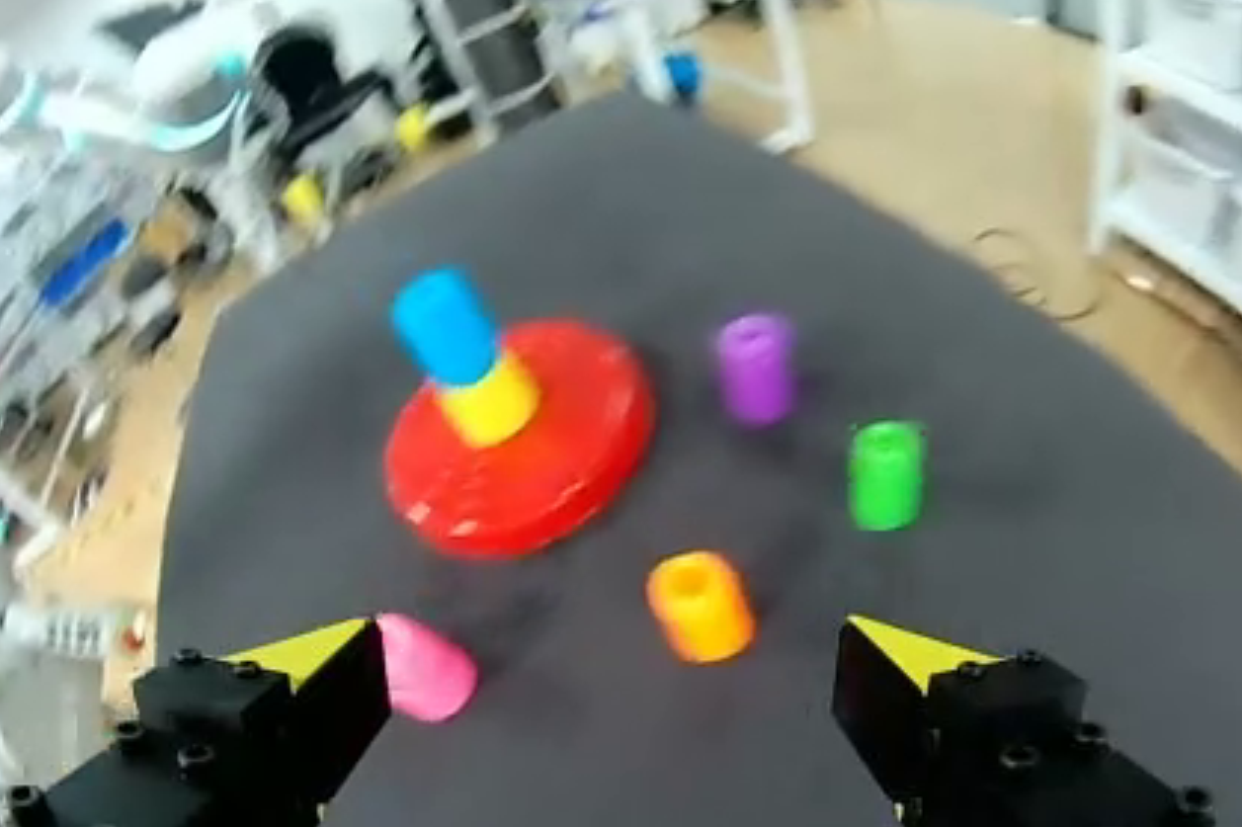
> How broad is the orange cylinder at (698, 594)?
1: 1.5 in
2: 2.5 in
1
> How much jaw opening does the purple cylinder at (757, 342) require?
1: 2.5 in
2: 4.0 in
3: 1.6 in
3
> Compute the norm of the vector from the green cylinder at (887, 452) to the purple cylinder at (757, 342).
1: 6.1 in
2: 3.8 in
3: 9.7 in
2
